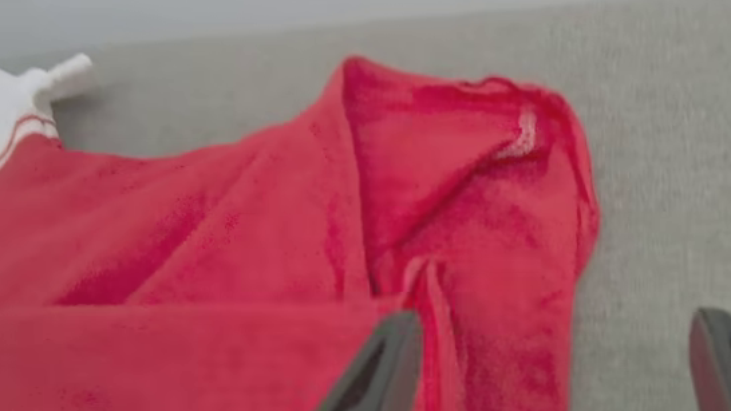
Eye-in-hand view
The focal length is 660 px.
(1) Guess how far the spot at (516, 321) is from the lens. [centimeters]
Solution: roughly 20.9 centimeters
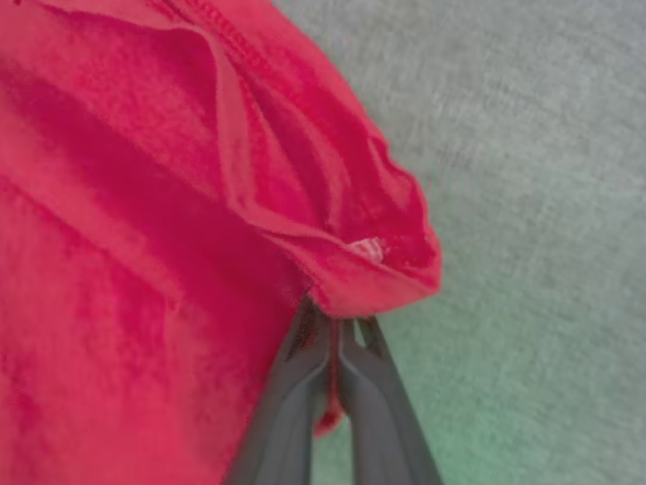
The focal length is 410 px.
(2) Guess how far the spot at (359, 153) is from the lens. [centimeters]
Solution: roughly 10.5 centimeters
